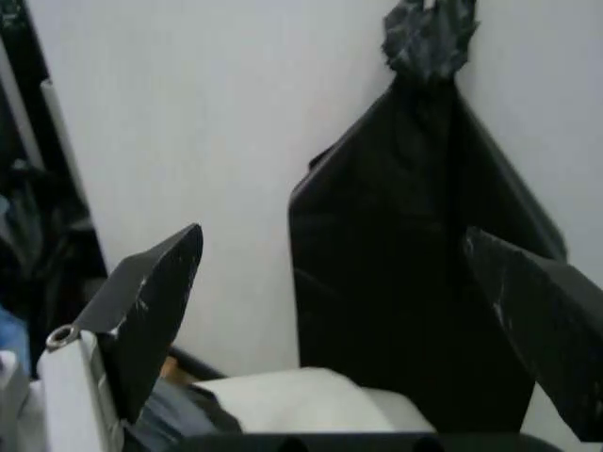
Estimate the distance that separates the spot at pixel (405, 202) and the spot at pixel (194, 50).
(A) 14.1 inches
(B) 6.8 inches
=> (A)
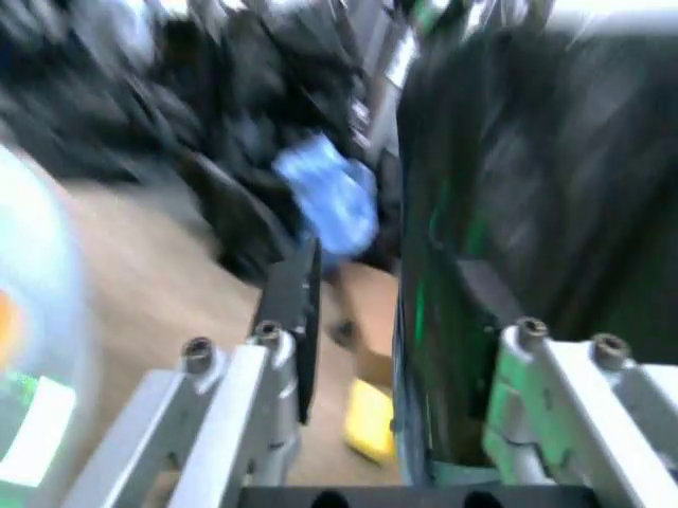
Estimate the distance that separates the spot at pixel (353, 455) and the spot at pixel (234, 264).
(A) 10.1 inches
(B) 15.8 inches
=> (B)
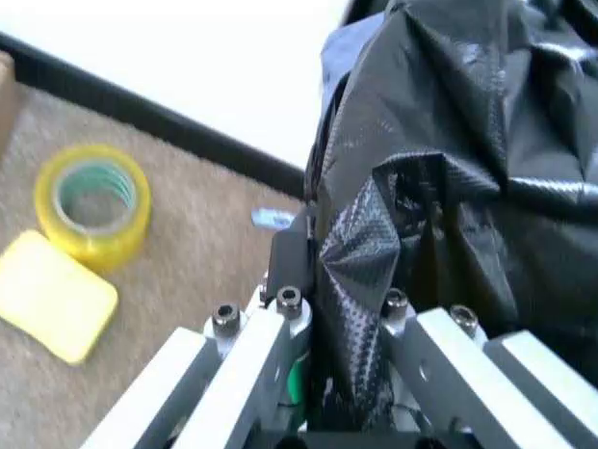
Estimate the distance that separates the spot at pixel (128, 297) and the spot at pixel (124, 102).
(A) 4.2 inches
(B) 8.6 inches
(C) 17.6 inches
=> (B)
